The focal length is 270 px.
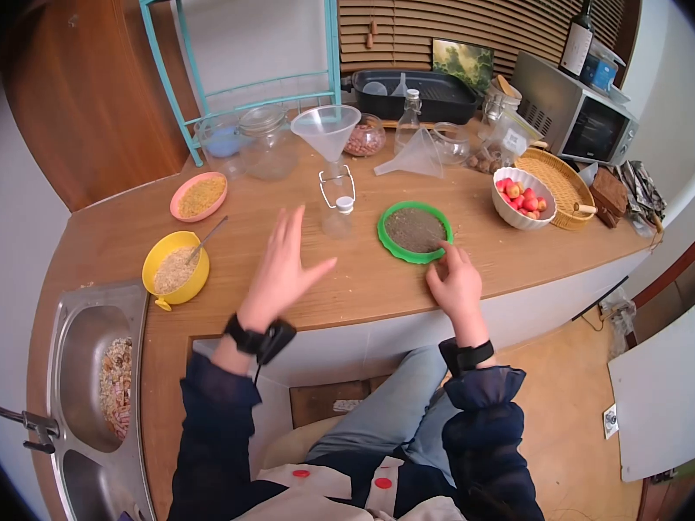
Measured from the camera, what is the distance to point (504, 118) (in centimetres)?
44.2

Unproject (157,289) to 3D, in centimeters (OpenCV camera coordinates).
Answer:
(-33.4, 5.1, 38.0)

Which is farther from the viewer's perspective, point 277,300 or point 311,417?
point 311,417

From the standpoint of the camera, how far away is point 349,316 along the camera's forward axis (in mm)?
385

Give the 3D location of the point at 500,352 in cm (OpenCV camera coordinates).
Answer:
(75.9, 46.1, 111.9)

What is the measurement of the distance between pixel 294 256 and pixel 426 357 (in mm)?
473

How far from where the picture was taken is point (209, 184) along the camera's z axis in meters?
0.506

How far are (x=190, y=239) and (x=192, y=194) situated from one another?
0.166m

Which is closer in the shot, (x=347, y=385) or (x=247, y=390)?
(x=247, y=390)

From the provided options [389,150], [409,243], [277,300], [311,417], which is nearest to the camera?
[277,300]

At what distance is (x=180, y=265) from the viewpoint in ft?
1.296

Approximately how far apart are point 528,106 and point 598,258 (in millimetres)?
556

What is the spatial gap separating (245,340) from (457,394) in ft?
0.995

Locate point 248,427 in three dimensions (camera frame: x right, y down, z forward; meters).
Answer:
(-0.143, 0.240, 0.311)

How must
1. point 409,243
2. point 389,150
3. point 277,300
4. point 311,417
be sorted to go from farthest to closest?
point 311,417, point 389,150, point 409,243, point 277,300

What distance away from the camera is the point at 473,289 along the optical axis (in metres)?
0.361

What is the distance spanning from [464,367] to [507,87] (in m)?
0.795

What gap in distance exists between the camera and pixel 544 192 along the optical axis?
432 mm

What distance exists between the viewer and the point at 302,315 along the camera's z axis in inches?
15.10

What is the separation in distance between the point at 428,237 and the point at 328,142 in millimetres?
231

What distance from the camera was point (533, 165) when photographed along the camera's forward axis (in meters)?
0.584

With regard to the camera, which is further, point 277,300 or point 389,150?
point 389,150

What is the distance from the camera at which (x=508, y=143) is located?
0.481 meters
